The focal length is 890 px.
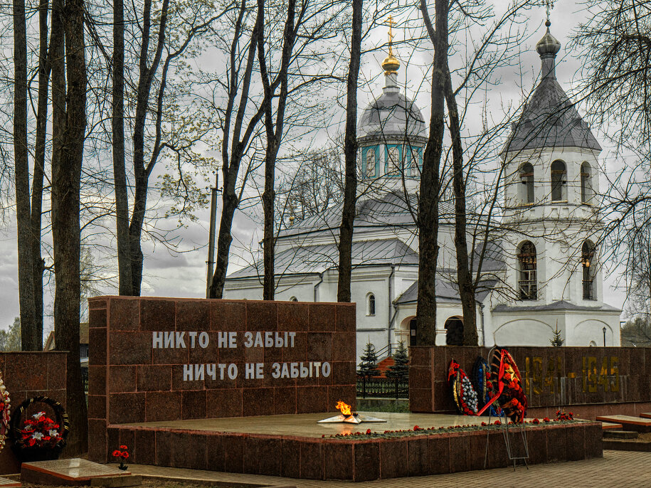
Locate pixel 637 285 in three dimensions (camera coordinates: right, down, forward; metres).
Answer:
(6.14, 0.82, 17.60)

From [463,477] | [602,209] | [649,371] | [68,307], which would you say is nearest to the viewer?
[463,477]

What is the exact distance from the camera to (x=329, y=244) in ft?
170

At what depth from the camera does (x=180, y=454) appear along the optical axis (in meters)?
11.2

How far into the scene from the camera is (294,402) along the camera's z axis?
15.0 m

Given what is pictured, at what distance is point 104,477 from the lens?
916 centimetres

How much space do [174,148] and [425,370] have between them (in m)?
8.58

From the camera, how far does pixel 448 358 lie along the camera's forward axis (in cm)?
1545

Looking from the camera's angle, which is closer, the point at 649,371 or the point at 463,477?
the point at 463,477

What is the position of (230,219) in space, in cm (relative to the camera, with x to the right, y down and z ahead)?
(-212, -54, 1968)

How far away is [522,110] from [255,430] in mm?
13677

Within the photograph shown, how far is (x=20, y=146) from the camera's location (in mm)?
16823

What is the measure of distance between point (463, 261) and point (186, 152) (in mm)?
7169

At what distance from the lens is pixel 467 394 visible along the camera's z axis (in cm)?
1525

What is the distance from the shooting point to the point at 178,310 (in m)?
13.5

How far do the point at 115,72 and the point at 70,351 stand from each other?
20.0 feet

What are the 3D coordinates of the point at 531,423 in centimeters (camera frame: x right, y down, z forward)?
(288, 251, 1241)

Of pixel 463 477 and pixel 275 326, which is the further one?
pixel 275 326

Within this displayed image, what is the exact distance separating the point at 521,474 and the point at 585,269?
40388mm

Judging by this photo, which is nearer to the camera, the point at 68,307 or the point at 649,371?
the point at 68,307

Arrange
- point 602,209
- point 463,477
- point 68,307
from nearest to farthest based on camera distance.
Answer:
point 463,477
point 68,307
point 602,209

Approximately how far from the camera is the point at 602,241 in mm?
16245

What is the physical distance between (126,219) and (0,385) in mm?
7196
